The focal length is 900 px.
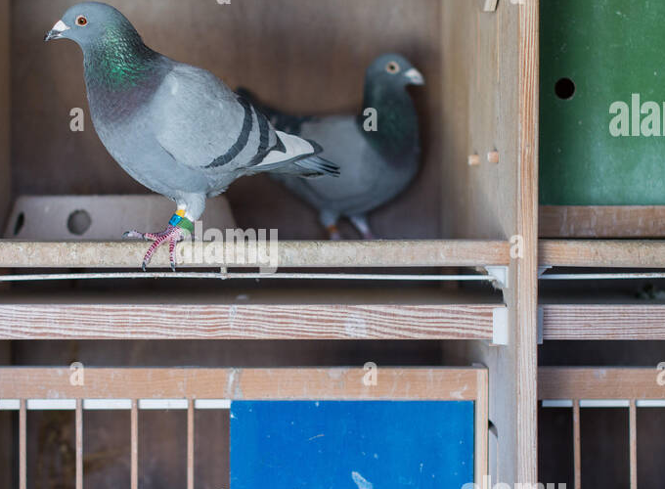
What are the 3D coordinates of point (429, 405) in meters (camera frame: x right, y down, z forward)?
(0.14, 0.24, 1.34)

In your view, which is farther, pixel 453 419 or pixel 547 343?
pixel 547 343

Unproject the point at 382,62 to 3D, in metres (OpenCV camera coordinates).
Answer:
(0.09, -0.33, 1.67)

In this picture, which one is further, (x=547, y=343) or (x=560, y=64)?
(x=547, y=343)

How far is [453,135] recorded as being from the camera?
1.68 meters

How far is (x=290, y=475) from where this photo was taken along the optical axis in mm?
1313

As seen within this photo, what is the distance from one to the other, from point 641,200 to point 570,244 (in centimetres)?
17

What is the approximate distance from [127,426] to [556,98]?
995 millimetres

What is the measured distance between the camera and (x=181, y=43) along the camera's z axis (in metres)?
1.74

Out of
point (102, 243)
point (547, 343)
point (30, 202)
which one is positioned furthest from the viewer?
point (547, 343)

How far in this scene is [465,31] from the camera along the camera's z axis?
1597 mm

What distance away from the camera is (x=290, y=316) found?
4.13 ft

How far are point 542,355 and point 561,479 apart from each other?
242mm

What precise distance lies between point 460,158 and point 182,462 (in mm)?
779

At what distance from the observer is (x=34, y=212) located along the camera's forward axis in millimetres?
1526

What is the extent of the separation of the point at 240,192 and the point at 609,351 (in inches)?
31.2

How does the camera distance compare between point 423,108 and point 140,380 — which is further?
point 423,108

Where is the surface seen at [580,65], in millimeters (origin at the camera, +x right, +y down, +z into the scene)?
(351, -256, 1363)

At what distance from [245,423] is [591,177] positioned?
0.62m

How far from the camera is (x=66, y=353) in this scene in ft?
5.67

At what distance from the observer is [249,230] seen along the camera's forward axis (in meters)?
1.61

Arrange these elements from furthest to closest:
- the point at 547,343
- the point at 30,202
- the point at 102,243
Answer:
1. the point at 547,343
2. the point at 30,202
3. the point at 102,243

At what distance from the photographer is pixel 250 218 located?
1.77 metres
